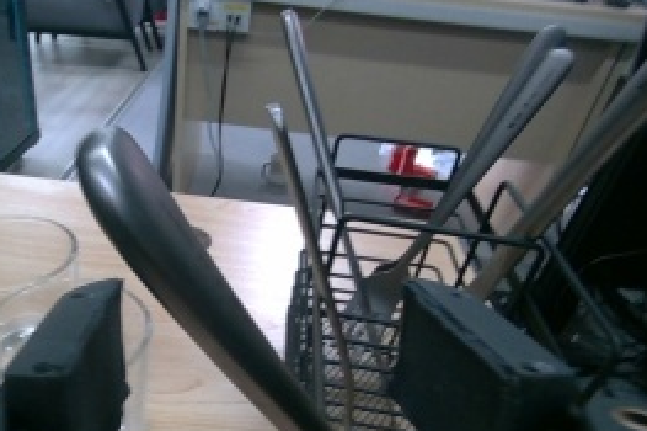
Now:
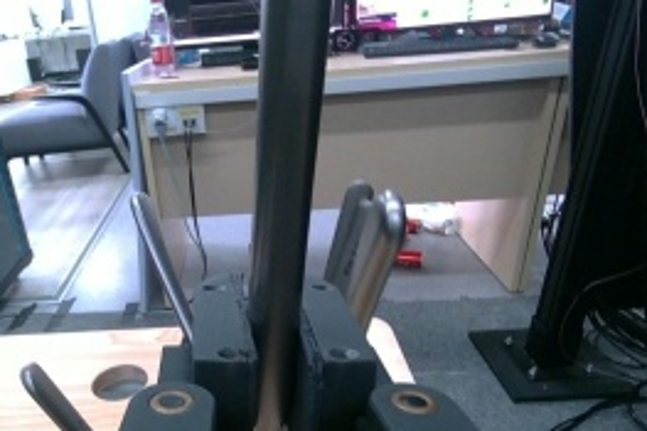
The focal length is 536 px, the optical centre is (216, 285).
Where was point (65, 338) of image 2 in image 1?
hidden
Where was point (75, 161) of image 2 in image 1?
[89, 49]
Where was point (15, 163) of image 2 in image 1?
[30, 37]
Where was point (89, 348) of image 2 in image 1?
hidden
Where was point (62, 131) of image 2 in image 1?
[82, 12]
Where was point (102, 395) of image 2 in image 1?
hidden
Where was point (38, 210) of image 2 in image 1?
[46, 92]
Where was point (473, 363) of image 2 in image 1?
hidden
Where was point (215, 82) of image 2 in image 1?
out of view
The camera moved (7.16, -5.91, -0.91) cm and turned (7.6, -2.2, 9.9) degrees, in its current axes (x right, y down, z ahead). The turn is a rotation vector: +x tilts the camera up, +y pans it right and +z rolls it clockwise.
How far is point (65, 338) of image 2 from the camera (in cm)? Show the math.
Match in image 1: hidden, so can't triangulate
Depth by eye ≈ 54.4 cm
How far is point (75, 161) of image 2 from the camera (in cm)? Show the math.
Match in image 1: (89, 49)
Lens distortion: small
Without the rotation = (89, 49) rotated by (-7.6, 2.2, -9.9) degrees = (85, 153)
Disparity in x = 85 - 75 = 10 px
Pixels from centre = 85 - 216 = -131 px
Depth = (focal length * move right - pixels from centre * move ahead) / disparity = (536 * 7.16 - (-131) * (-0.91)) / 10 = (3837.76 - 119.21) / 10 = 3718.55 / 10 = 371.9 cm
